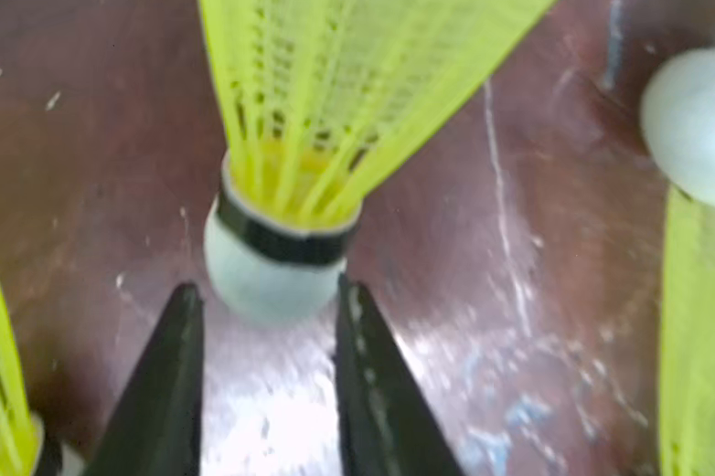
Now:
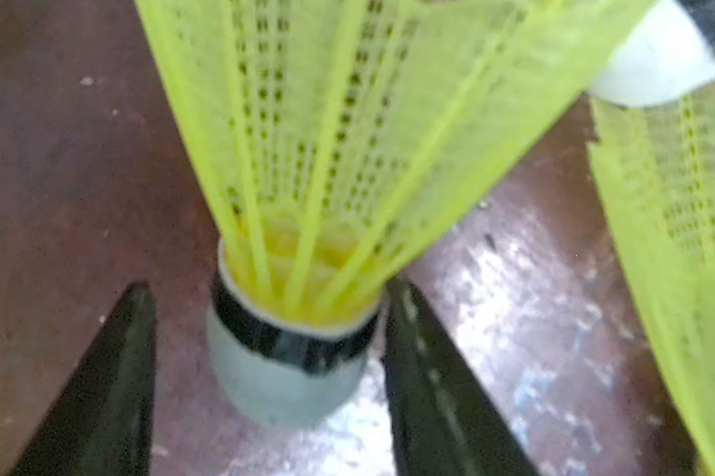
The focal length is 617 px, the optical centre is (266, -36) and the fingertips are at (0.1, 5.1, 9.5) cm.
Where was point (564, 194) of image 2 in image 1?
[607, 259]
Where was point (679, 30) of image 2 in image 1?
out of view
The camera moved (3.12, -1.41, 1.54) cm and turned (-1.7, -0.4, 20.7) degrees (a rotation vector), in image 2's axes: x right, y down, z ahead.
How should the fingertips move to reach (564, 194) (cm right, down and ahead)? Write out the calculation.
Same point in image 1: (607, 259)
Lens distortion: small
Corrected for the turn = (607, 259) rotated by (1.7, 0.4, -20.7) degrees = (688, 100)
Disparity in x = 688 - 564 = 124 px
Pixels from centre = 688 - 266 = 422 px
Depth = (focal length · move right - pixels from centre · move ahead) / disparity = (617 · 3.12 - 422 · 1.54) / 124 = (1925.04 - 649.88) / 124 = 1275.16 / 124 = 10.3 cm
Right of the camera ≈ 5.0 cm
Down from the camera ≈ 3.6 cm
From the fingertips = (right, down, depth) - fingertips = (5.0, 3.6, 10.3) - (0.1, 5.1, 9.5) = (4.9, -1.5, 0.8) cm
Between the fingers? maybe
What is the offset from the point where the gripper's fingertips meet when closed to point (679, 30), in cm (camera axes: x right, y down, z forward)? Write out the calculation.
Same point in image 1: out of view, so can't triangulate
Estimated depth ≈ 8.3 cm
Right of the camera = (x - centre x) · depth / focal length = (679 - 266) · 8.3 / 617 = 5.6 cm
Down from the camera = (y - centre y) · depth / focal length = (30 - (-36)) · 8.3 / 617 = 0.9 cm
From the fingertips = (right, down, depth) - fingertips = (5.6, 0.9, 8.3) - (0.1, 5.1, 9.5) = (5.5, -4.2, -1.2) cm
Between the fingers? no
